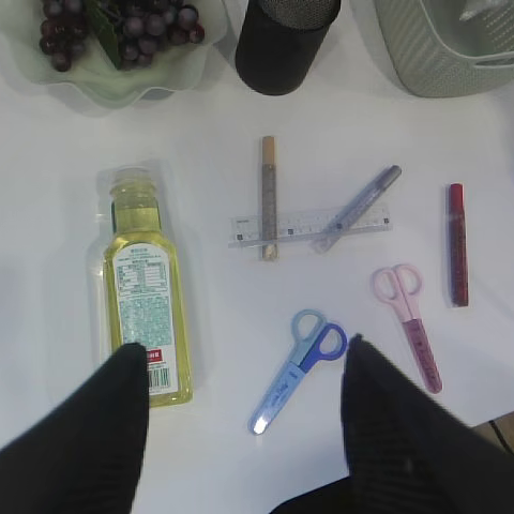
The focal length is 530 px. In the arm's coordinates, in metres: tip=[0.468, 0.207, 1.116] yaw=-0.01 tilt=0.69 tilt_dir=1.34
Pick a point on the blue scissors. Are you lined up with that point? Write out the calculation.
Blue scissors: at (301, 360)
Where the gripper would land if lowered vertically: (170, 393)
Offset right in the picture ~ 0.119 m
Offset up in the picture ~ 0.030 m
Picture right, in the arm's axes = (cos(yaw), sin(yaw)) = (cos(-0.01), sin(-0.01)) = (1.000, -0.010)
Picture up, in the arm's axes = (-sin(yaw), cos(yaw)) = (0.010, 1.000)
Move = offset right * picture right + offset up * picture up = 0.119 * (1.000, -0.010) + 0.030 * (0.010, 1.000) = (0.119, 0.029) m
Target = tip + move = (0.468, 0.207) + (0.119, 0.029) = (0.587, 0.236) m
Length of the move = sqrt(0.119**2 + 0.029**2) = 0.122 m
Lined up (within 0.02 m)? 0.122 >= 0.02, so no
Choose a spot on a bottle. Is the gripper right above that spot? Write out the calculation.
Bottle: at (144, 288)
Where the gripper would land if lowered vertically: (170, 393)
Offset right in the picture ~ -0.024 m
Offset up in the picture ~ 0.078 m
Picture right, in the arm's axes = (cos(yaw), sin(yaw)) = (cos(-0.01), sin(-0.01)) = (1.000, -0.010)
Picture up, in the arm's axes = (-sin(yaw), cos(yaw)) = (0.010, 1.000)
Move = offset right * picture right + offset up * picture up = -0.024 * (1.000, -0.010) + 0.078 * (0.010, 1.000) = (-0.023, 0.078) m
Target = tip + move = (0.468, 0.207) + (-0.023, 0.078) = (0.445, 0.285) m
Length of the move = sqrt((-0.023)**2 + 0.078**2) = 0.081 m
Lined up (within 0.02 m)? 0.081 >= 0.02, so no
